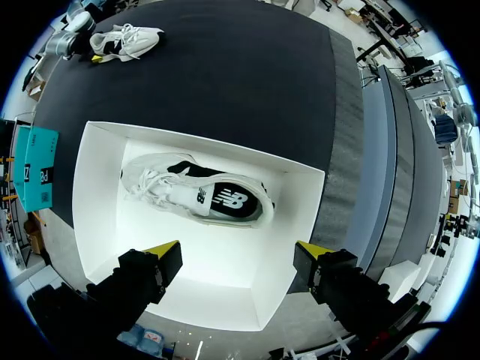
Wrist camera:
the shoe seen at (211, 196) breadth: 3.2 inches
est. distance the shoe seen at (211, 196) to the shoebox seen at (234, 279): 9.4 inches
the shoebox seen at (234, 279) camera range: 13.1 inches
